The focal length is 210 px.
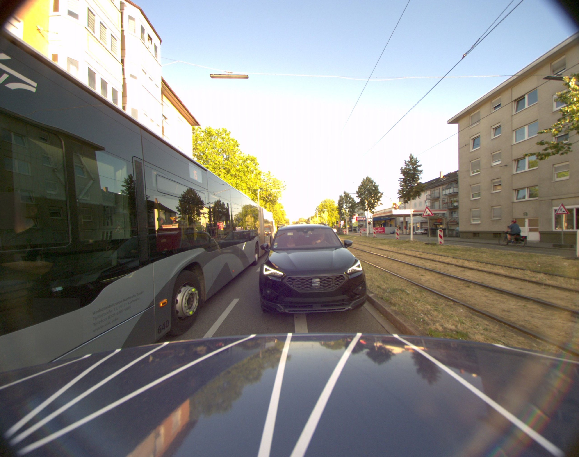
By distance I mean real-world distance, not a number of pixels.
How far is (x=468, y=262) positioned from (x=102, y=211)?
11.8m

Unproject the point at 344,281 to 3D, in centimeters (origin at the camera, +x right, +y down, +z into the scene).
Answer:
(83, 80, 308)

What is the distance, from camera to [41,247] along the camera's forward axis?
4.48 feet

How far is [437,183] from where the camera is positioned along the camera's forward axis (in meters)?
50.5

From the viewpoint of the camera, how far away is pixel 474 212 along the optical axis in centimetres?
2297

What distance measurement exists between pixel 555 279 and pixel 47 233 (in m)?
10.5

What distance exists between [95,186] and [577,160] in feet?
85.3

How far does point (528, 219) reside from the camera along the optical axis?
1776 cm

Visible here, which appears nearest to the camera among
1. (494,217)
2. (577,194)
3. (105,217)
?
(105,217)

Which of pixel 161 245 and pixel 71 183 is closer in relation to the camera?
pixel 71 183

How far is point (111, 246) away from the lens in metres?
1.94

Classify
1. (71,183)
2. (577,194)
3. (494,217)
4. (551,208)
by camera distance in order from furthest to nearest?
(494,217) > (551,208) > (577,194) > (71,183)

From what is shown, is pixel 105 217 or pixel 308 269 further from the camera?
pixel 308 269

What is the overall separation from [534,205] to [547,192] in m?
1.31

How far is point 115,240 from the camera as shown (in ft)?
6.46

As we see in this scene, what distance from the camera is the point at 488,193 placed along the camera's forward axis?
2106 cm

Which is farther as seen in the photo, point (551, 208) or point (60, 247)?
point (551, 208)

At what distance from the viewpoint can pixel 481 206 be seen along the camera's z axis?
2181 cm

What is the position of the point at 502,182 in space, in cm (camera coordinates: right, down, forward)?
(2051, -443, 1974)

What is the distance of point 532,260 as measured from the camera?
857cm

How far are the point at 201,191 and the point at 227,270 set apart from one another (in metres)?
2.00

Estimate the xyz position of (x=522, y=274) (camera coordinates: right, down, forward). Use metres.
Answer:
(7.57, 1.50, 6.62)

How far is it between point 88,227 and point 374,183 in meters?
29.3
